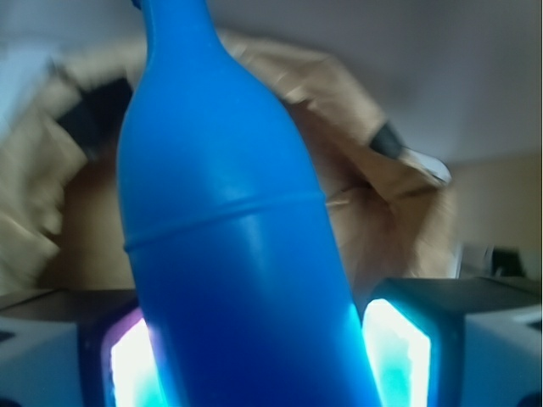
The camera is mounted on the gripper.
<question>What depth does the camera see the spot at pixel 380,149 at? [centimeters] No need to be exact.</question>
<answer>13</answer>
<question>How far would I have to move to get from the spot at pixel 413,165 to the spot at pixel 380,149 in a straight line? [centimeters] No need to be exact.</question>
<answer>2</answer>
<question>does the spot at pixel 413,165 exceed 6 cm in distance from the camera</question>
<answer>Yes</answer>
